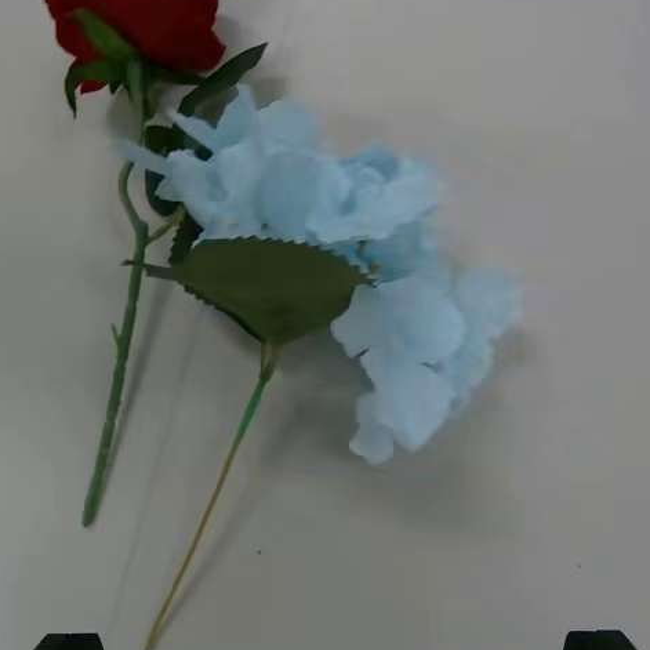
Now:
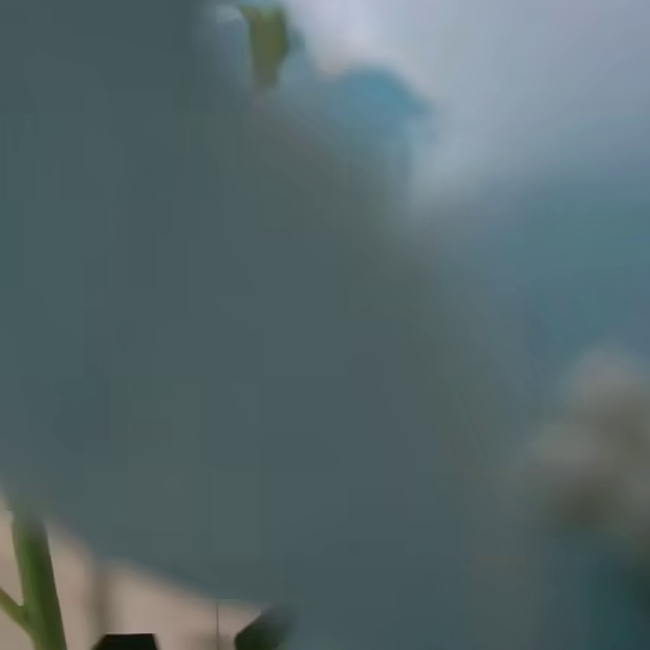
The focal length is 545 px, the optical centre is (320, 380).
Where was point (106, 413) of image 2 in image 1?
[168, 285]
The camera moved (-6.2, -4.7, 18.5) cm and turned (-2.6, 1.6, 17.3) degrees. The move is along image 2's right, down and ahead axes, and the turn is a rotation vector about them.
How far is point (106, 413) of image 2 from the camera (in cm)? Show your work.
In image 1: (168, 285)
Lens distortion: small
With the camera's turn undone = (168, 285) rotated by (2.6, -1.6, -17.3) degrees = (125, 312)
Shift in y = 312 - 413 = -101 px
Pixels from centre = 312 - 380 = -68 px
Depth = (focal length × move down - pixels from centre × move ahead) / shift = (545 × (-4.7) - (-68) × 18.5) / (-101) = (-2561.5 - (-1258)) / (-101) = -1303.5 / (-101) = 12.9 cm
